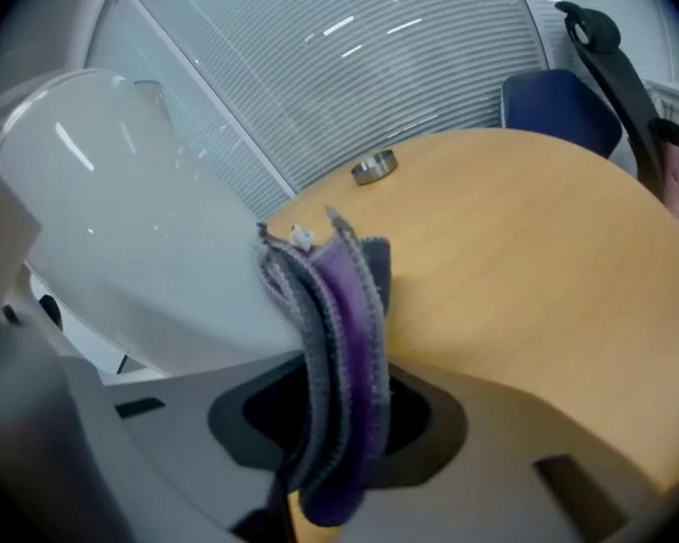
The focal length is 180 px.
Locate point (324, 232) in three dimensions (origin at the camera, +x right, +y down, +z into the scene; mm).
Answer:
(-27, -69, 318)

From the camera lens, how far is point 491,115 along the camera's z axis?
14.34 inches

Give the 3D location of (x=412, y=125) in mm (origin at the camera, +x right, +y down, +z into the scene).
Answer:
(233, -467, 463)

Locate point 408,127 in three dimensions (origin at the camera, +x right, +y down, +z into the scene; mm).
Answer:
(222, -461, 471)

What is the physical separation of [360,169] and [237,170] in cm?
60.7

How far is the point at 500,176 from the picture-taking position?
0.547 ft

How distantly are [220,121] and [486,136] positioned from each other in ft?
2.830

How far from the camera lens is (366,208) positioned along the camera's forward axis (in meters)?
0.289

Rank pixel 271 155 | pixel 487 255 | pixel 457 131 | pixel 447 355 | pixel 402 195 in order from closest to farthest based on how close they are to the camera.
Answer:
pixel 447 355 < pixel 487 255 < pixel 402 195 < pixel 457 131 < pixel 271 155

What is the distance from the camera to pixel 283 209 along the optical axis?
0.656 meters

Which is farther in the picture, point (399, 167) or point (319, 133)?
point (319, 133)

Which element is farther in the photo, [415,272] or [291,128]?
[291,128]

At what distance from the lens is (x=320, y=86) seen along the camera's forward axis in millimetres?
414

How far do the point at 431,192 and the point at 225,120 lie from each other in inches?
31.25

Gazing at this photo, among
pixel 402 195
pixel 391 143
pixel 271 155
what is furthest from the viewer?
pixel 271 155

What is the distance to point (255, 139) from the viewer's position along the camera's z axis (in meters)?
0.573

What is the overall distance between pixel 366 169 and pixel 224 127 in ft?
2.131

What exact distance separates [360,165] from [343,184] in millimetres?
79

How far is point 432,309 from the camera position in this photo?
130 mm

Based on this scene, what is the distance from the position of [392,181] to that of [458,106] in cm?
44.1

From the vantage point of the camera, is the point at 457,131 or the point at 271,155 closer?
the point at 457,131

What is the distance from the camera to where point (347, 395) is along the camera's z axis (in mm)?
78

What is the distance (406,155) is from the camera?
364 mm
